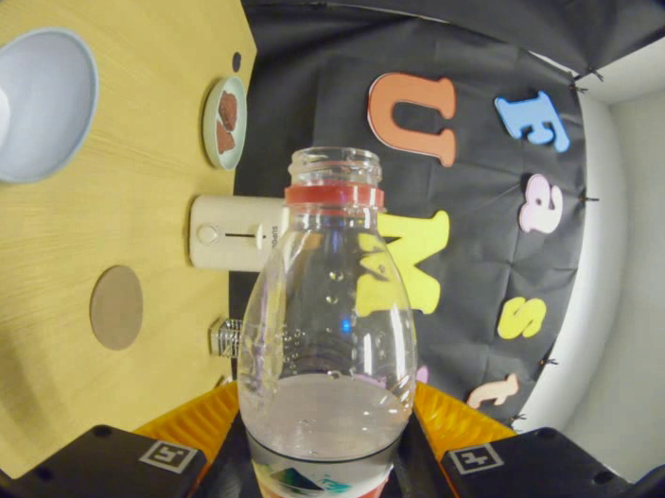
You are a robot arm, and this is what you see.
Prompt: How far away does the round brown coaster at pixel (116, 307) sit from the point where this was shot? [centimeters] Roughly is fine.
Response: Around 27cm.

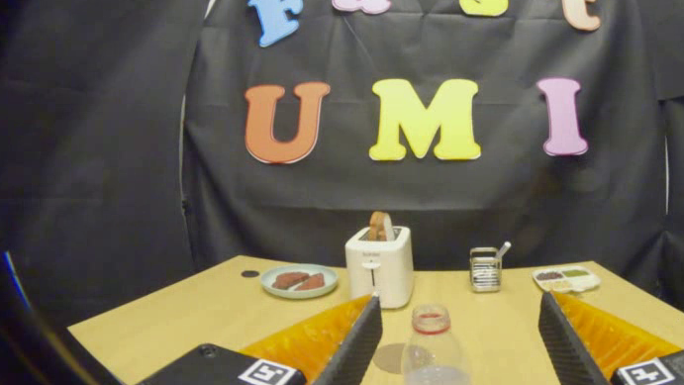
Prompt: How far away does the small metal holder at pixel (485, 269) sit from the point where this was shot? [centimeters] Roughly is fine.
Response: Around 68cm.

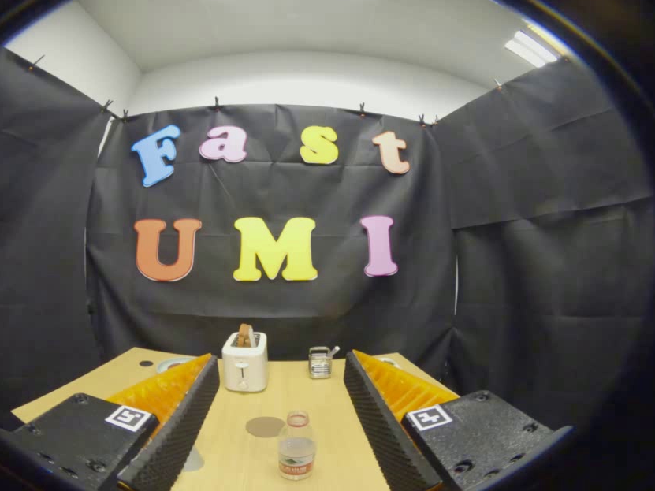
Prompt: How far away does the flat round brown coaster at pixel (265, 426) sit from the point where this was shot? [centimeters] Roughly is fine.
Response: Around 46cm.

